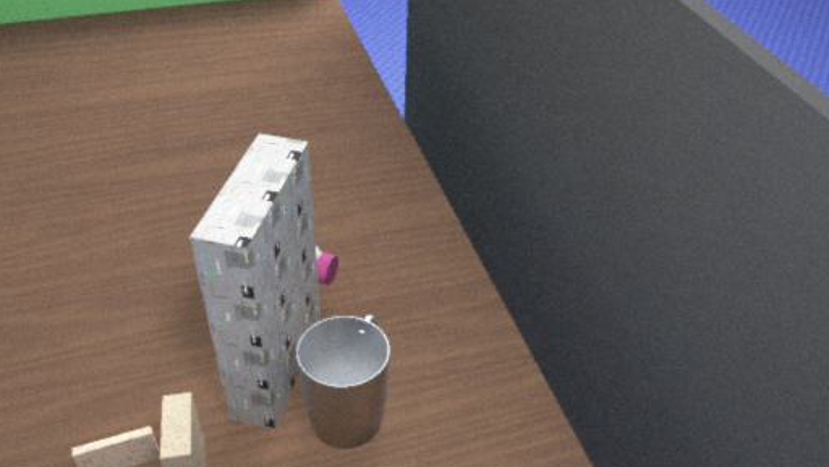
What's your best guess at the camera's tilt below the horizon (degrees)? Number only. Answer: 41
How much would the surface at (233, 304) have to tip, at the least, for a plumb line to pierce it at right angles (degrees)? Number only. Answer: 90
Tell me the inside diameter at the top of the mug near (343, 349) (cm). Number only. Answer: 7.1
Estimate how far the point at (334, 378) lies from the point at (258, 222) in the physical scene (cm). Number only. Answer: 19.8
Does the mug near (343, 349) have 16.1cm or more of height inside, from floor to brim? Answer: no
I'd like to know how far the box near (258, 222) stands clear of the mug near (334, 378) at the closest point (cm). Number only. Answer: 1.9
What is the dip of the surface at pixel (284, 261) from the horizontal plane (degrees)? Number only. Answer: 90
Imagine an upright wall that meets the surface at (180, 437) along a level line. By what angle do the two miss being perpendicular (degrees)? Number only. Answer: 1
